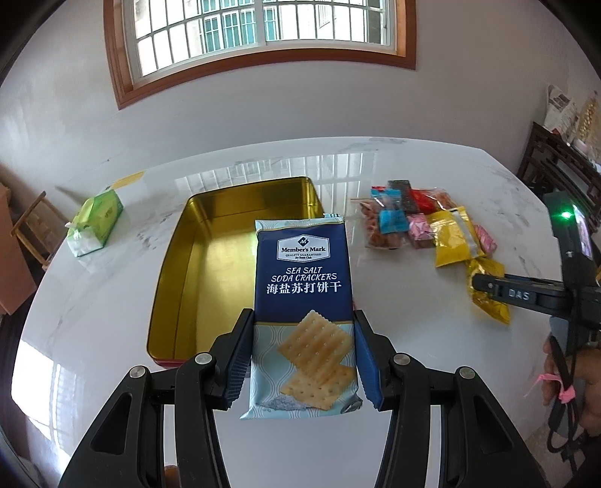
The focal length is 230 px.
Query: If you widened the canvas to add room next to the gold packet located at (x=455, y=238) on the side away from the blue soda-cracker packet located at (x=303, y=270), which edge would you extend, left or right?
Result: Right
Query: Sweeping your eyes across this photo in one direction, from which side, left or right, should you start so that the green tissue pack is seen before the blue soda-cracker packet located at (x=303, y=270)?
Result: Left
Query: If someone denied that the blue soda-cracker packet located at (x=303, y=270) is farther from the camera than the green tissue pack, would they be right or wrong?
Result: Right
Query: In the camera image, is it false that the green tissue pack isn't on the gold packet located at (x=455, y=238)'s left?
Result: Yes
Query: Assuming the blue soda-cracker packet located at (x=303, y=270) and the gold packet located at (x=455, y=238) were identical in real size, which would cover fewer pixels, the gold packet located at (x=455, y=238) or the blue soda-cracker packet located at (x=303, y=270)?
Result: The gold packet
